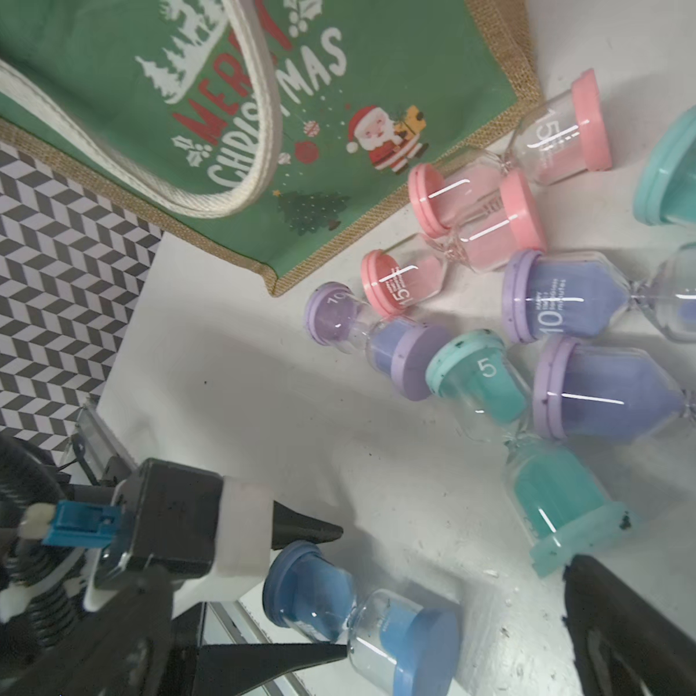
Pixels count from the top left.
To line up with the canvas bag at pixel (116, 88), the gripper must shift left.
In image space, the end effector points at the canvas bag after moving up.
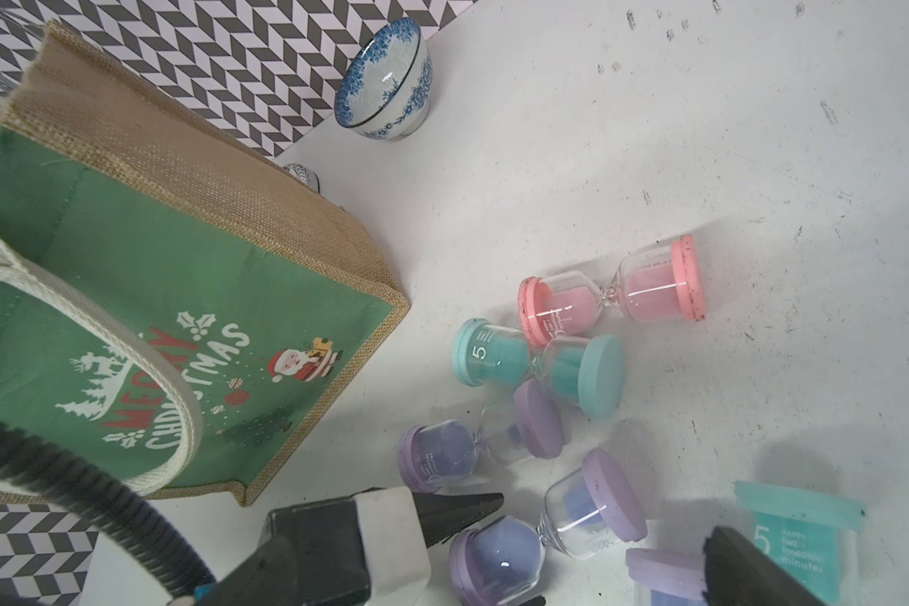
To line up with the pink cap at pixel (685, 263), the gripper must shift right.
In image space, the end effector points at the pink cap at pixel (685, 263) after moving up.
